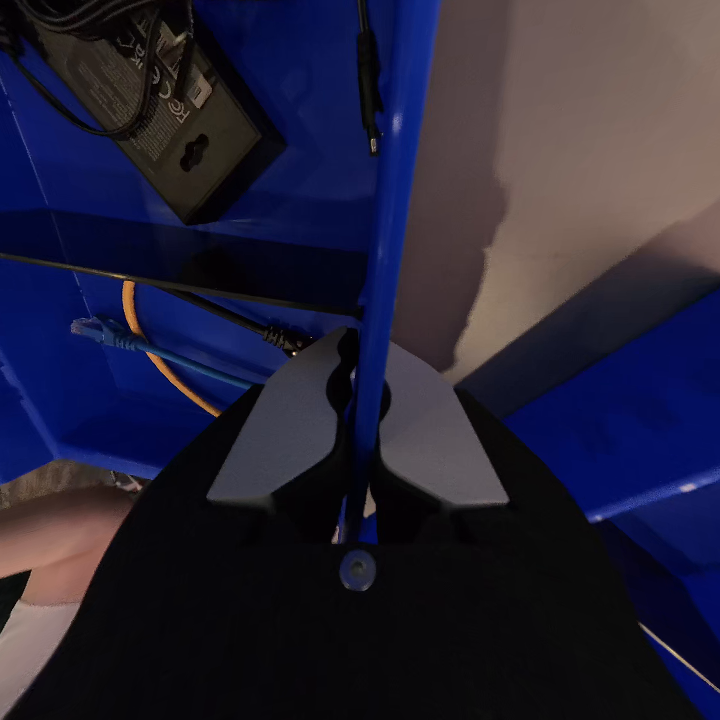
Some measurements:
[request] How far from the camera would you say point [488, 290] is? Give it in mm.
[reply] Roughly 183mm
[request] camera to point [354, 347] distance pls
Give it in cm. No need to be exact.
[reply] Roughly 12cm
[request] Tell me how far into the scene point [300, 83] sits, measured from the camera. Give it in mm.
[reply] Roughly 119mm
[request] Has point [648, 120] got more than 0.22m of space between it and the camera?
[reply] No
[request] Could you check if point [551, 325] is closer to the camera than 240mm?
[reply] Yes
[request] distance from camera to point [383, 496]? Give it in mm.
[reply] Roughly 72mm
